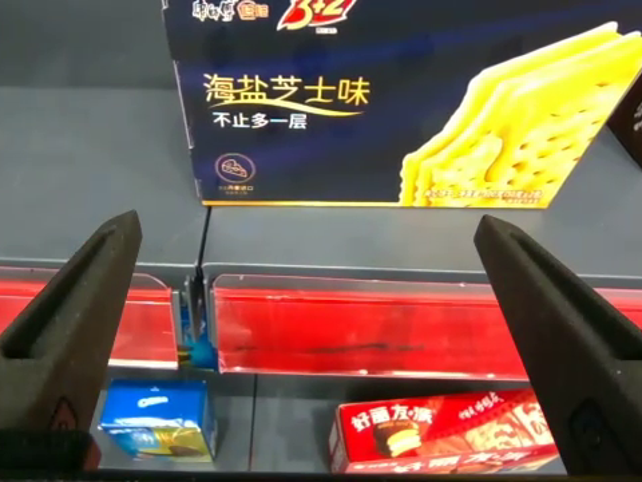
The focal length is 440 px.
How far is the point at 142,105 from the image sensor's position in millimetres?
242

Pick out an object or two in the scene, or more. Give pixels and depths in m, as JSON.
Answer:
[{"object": "dark blue cracker box", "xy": [389, 94], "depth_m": 0.162}, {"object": "red strip", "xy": [389, 322], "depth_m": 0.185}]

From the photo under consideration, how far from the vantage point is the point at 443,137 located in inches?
7.02

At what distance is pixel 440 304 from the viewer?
183mm

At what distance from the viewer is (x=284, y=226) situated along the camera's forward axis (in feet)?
0.648

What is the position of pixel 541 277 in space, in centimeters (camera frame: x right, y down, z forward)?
(4.8, 0.8, 10.2)

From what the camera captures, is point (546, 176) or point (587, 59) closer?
point (587, 59)

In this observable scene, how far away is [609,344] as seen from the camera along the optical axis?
0.087 meters

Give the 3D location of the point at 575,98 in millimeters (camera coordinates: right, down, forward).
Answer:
(93, -53, 169)

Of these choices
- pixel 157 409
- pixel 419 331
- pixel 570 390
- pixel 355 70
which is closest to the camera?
pixel 570 390

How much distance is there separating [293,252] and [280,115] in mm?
58

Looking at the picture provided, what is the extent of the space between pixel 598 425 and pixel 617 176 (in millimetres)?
193

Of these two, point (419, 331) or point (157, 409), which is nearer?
point (419, 331)

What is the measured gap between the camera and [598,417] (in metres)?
0.081

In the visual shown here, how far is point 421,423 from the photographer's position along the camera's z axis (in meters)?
0.426

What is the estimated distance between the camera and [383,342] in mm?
190

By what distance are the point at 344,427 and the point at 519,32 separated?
1.197 feet

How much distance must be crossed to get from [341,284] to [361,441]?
0.925 feet
